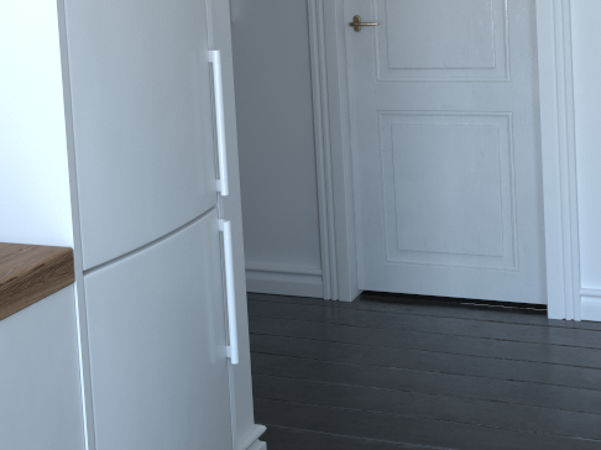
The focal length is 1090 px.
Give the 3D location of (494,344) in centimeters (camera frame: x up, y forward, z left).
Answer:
(-42, 401, -69)

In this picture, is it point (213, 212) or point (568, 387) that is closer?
point (213, 212)

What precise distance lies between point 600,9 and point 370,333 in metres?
1.47

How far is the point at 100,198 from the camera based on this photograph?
90.3 inches

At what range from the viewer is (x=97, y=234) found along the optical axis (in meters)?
2.30

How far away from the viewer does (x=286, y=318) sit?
440 centimetres

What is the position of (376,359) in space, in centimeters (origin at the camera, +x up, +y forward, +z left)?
(-46, 395, -27)

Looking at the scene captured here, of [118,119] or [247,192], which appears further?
[247,192]

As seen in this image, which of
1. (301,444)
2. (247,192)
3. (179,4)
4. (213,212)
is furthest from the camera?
(247,192)

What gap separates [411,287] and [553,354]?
0.78 m

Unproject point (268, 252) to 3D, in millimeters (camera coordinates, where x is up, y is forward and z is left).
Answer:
(-111, 4681, 132)

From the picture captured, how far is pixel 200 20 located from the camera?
2.62 m

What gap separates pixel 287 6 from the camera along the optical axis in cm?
436

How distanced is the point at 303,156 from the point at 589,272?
1.21 metres

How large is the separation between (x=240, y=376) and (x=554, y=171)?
5.17 feet

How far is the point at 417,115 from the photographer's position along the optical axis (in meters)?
4.32

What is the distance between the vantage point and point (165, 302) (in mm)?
2531

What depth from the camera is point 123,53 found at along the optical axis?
2.30m

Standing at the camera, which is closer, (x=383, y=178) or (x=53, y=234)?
(x=53, y=234)

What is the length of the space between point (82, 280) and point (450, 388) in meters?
1.72

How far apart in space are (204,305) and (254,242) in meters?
1.98

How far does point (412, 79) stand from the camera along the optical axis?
428 cm

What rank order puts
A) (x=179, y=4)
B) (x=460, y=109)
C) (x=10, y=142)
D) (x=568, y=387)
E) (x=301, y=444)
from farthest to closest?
(x=460, y=109) → (x=568, y=387) → (x=301, y=444) → (x=179, y=4) → (x=10, y=142)
